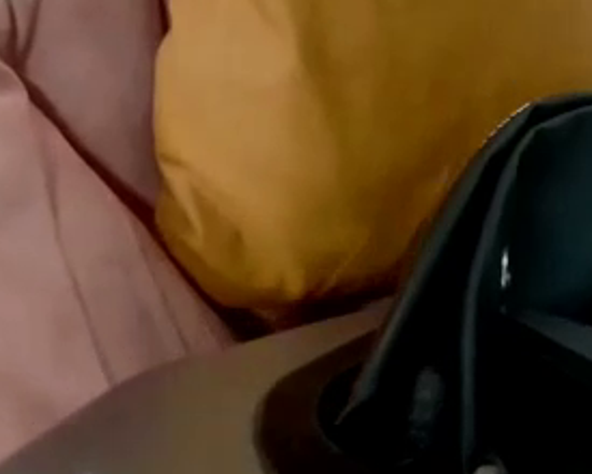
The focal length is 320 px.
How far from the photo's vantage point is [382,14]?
5.20 inches

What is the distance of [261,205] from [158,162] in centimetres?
7.3

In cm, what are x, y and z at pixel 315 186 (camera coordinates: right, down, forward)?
(0.9, -2.5, 16.9)

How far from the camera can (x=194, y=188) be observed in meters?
0.19

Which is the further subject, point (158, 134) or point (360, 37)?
point (158, 134)

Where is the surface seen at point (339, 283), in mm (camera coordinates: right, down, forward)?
(26, 29, 214)

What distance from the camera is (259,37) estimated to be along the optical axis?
0.14 metres

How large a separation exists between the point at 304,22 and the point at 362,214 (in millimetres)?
104

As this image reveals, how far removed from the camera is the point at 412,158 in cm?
16.9

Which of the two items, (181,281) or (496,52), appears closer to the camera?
(496,52)

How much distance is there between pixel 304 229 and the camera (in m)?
0.18

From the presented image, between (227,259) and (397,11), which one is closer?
(397,11)

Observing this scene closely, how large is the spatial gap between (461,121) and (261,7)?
0.411 feet

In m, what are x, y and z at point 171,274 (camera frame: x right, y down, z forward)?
(-0.069, 0.022, 0.198)

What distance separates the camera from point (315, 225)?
0.18m

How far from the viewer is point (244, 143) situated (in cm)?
16.7

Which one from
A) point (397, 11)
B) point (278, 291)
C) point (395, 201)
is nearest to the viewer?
point (397, 11)

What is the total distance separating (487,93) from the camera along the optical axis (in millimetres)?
156

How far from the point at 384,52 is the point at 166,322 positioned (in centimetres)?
17.0

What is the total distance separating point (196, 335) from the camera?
0.19 metres

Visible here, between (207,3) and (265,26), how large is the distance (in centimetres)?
3.8

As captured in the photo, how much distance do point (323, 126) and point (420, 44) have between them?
67mm

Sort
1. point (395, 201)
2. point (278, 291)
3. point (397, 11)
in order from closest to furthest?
point (397, 11) < point (395, 201) < point (278, 291)
